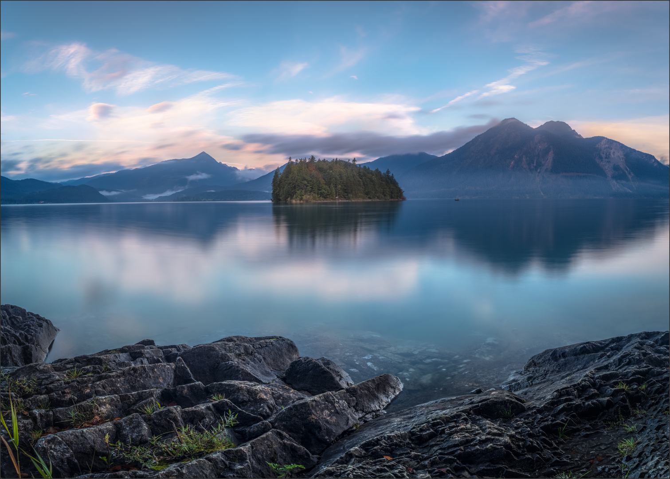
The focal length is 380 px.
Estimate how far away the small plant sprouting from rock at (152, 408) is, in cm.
531.8
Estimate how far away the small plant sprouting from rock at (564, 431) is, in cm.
498.0
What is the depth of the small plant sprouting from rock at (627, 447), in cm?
438.3
